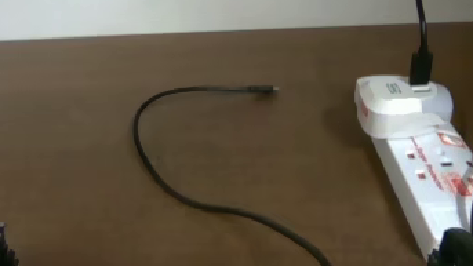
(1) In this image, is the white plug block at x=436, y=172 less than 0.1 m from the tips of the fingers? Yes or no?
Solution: no
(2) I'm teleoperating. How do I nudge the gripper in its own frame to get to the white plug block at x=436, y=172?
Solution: right by 0.152 m, down by 0.122 m, forward by 0.196 m
